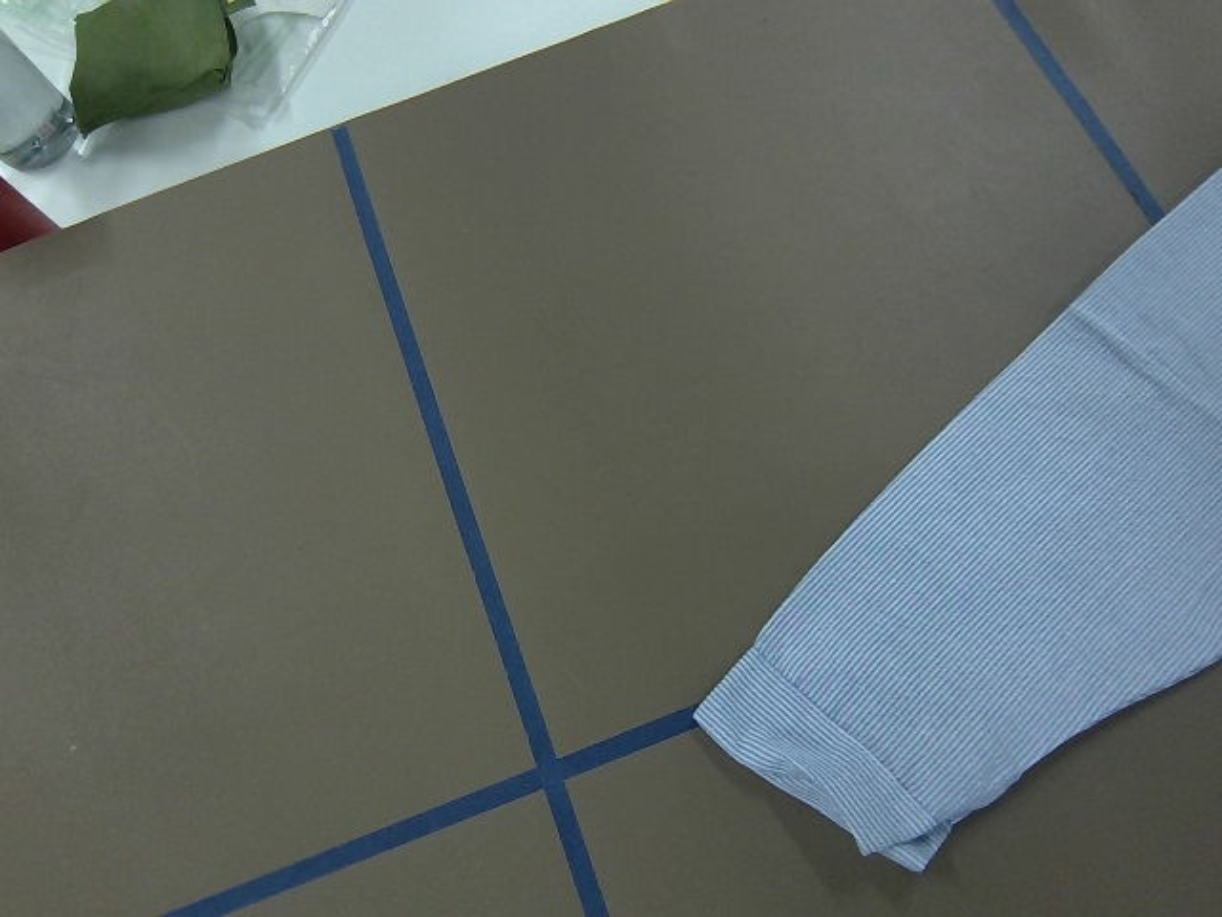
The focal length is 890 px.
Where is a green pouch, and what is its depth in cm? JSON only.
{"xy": [149, 56], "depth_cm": 63.9}
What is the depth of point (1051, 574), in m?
0.416
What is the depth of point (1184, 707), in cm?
39.3
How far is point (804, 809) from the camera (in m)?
0.393
